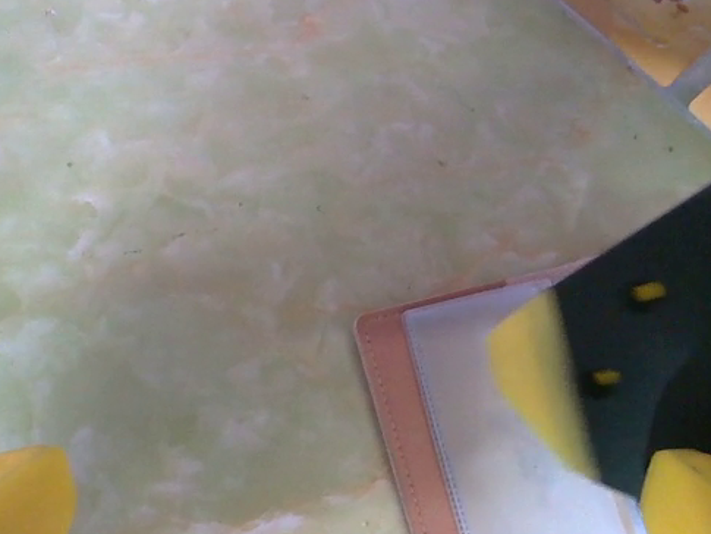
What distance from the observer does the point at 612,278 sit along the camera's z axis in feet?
0.32

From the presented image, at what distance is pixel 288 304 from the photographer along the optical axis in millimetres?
200

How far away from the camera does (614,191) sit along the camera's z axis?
0.784 ft

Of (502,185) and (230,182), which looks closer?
(230,182)

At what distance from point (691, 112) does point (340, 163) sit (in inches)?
6.42

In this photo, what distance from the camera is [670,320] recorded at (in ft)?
0.30

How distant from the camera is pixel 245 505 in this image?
0.18 meters

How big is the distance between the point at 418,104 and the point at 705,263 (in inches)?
6.51

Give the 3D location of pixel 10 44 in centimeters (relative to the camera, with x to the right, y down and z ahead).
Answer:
(-12.9, -8.3, 21.2)

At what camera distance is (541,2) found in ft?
0.87

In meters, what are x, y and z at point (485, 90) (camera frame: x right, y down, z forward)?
(0.055, -0.075, 0.244)

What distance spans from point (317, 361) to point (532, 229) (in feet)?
0.33

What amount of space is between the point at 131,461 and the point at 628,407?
0.14 meters

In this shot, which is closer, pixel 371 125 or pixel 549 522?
pixel 549 522

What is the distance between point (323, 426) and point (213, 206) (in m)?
0.09

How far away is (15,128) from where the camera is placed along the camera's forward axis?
20.2 cm

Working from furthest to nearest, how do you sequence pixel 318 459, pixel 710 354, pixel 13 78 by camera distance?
1. pixel 13 78
2. pixel 318 459
3. pixel 710 354

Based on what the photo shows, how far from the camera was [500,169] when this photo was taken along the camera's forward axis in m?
0.23

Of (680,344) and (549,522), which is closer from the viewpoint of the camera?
(680,344)

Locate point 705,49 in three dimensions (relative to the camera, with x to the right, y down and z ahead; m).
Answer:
(0.149, -0.093, 0.244)

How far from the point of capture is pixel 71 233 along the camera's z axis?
0.637 ft

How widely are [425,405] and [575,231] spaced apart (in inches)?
3.72

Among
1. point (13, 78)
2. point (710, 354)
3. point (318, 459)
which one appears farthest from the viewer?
point (13, 78)
